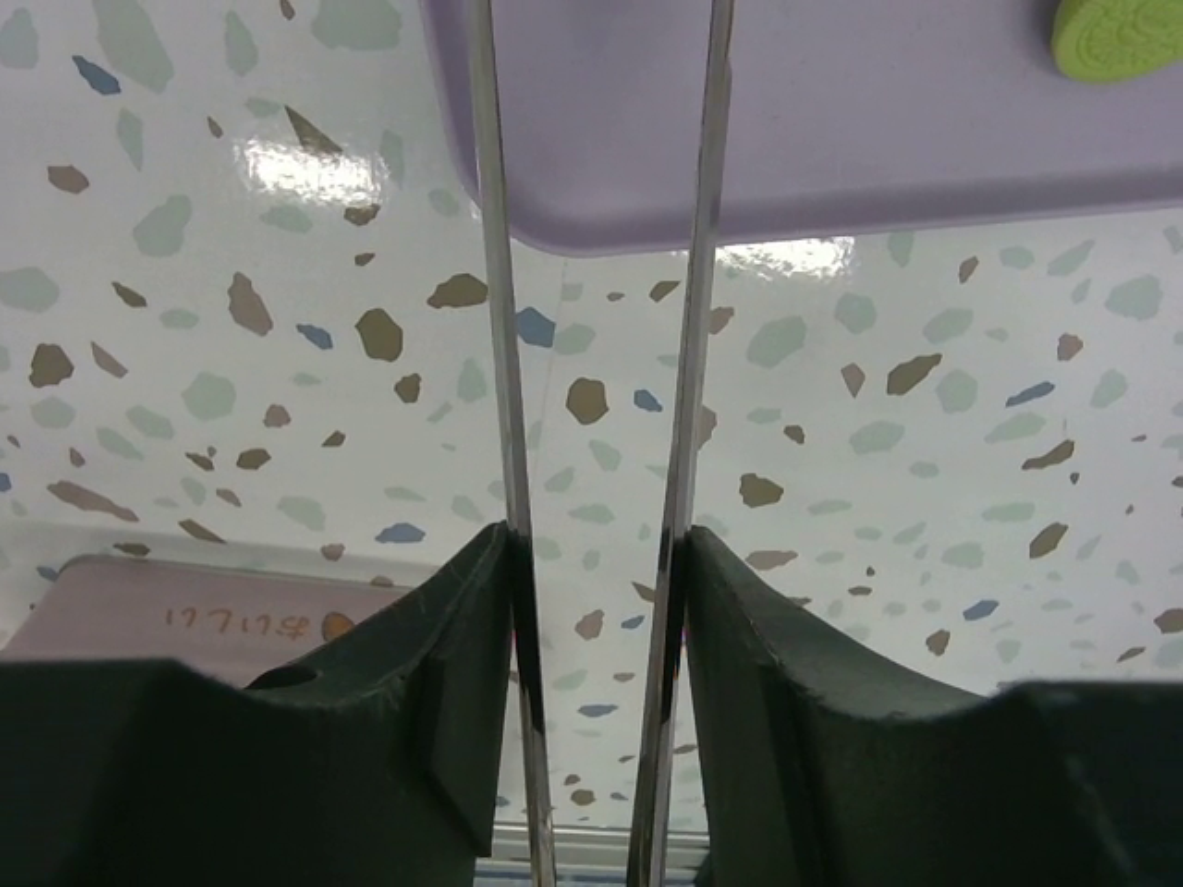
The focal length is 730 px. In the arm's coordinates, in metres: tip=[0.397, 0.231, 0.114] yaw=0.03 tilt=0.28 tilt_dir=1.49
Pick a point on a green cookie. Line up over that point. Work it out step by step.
Green cookie: pixel (1106, 41)
Spot straight below the gripper: (592, 331)
Gap right in the picture ≈ 0.123 m
Gap up in the picture ≈ 0.084 m
Picture right, in the arm's axes = (cos(yaw), sin(yaw)) = (cos(0.03), sin(0.03)) = (1.000, 0.030)
Picture up, in the arm's axes = (-sin(yaw), cos(yaw)) = (-0.030, 1.000)
Move = gap right × picture right + gap up × picture up = 0.123 × (1.000, 0.030) + 0.084 × (-0.030, 1.000) = (0.120, 0.088) m
New position = tip + move = (0.397, 0.231) + (0.120, 0.088) = (0.517, 0.319) m
Length of the move = √(0.120² + 0.088²) = 0.149 m
Lined up before moving (within 0.02 m)? 0.149 ≥ 0.02, so no
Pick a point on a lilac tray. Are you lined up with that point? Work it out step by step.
Lilac tray: pixel (906, 111)
Spot straight below the gripper: (592, 331)
Gap right in the picture ≈ 0.085 m
Gap up in the picture ≈ 0.066 m
Picture right, in the arm's axes = (cos(yaw), sin(yaw)) = (cos(0.03), sin(0.03)) = (1.000, 0.030)
Picture up, in the arm's axes = (-sin(yaw), cos(yaw)) = (-0.030, 1.000)
Move = gap right × picture right + gap up × picture up = 0.085 × (1.000, 0.030) + 0.066 × (-0.030, 1.000) = (0.083, 0.069) m
New position = tip + move = (0.397, 0.231) + (0.083, 0.069) = (0.480, 0.300) m
Length of the move = √(0.083² + 0.069²) = 0.108 m
Lined up (within 0.02 m)? 0.108 ≥ 0.02, so no
